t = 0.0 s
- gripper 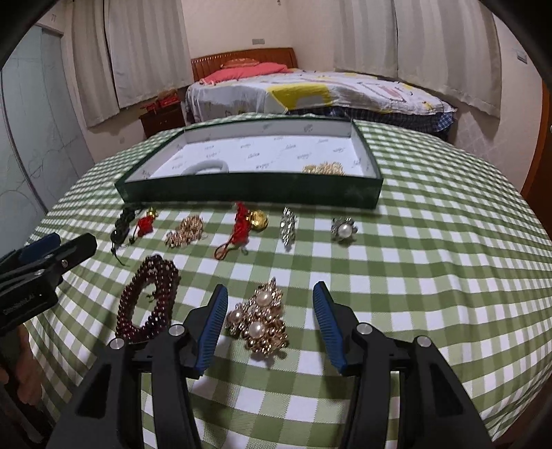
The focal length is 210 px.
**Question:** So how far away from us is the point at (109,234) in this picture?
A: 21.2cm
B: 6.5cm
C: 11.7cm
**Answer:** A: 21.2cm

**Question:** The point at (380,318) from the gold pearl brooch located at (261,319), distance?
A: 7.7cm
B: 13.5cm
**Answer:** A: 7.7cm

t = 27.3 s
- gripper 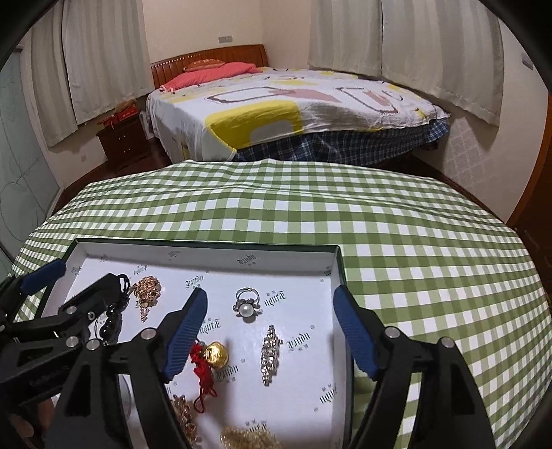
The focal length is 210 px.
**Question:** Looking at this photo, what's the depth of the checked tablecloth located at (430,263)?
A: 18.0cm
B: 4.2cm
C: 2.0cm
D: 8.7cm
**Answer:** A: 18.0cm

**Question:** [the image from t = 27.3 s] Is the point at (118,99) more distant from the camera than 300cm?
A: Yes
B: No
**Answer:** B: No

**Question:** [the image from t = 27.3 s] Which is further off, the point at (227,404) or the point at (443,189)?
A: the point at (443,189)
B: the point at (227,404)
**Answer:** A: the point at (443,189)

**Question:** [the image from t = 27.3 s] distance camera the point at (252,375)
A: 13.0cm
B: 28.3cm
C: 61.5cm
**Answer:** A: 13.0cm

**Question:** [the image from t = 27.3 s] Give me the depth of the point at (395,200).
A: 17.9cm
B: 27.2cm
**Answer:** B: 27.2cm

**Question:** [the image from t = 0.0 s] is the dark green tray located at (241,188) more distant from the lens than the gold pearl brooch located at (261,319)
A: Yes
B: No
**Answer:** A: Yes

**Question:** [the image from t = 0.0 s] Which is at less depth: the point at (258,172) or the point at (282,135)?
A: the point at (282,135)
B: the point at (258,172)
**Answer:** B: the point at (258,172)

